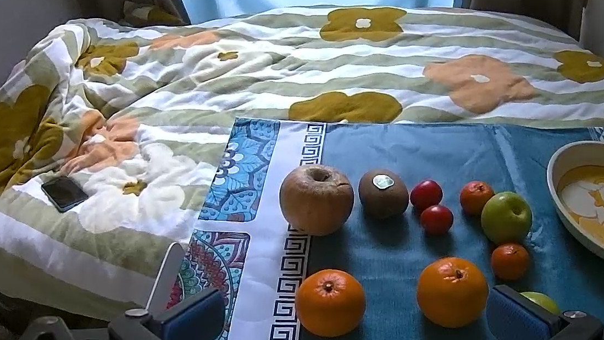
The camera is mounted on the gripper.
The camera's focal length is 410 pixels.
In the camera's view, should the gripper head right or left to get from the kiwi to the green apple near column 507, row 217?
right
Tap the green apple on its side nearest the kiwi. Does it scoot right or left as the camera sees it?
right
